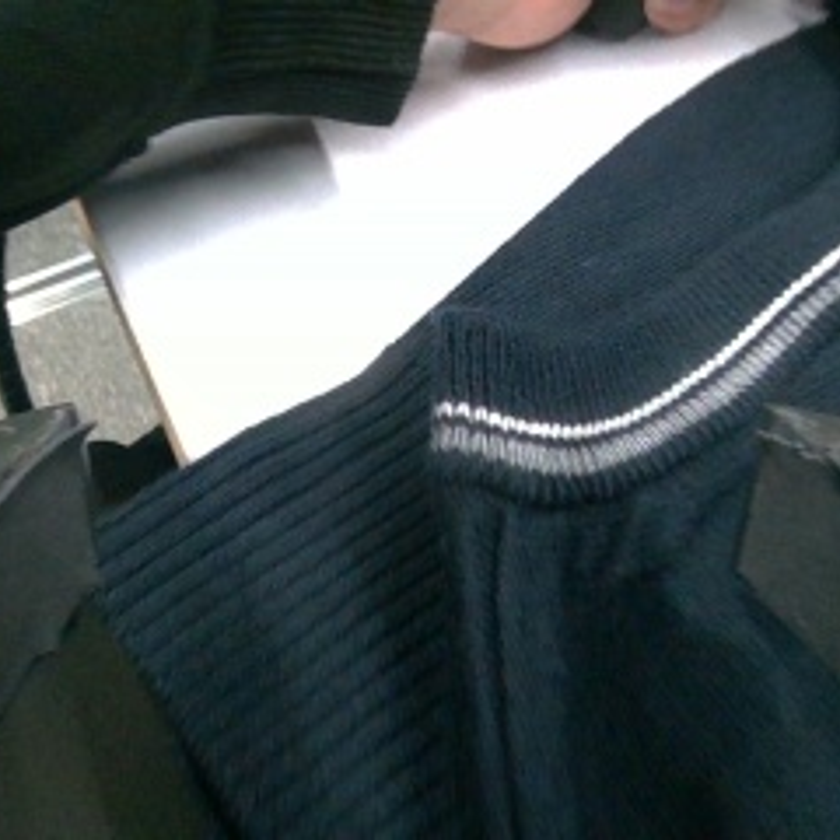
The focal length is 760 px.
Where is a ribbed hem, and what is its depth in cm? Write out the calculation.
Location: (320, 61)
Edges: (211, 61), (418, 61)
Span in the image = 418 − 211 = 207 px
True span ≈ 4.5 cm
Distance = focal length × true span ÷ span in the image = 760 × 4.5 ÷ 207 = 16.5 cm
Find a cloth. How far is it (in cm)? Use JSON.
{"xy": [453, 638], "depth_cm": 11.0}
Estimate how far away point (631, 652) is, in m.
0.108
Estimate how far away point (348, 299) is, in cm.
16.4
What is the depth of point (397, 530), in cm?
12.2
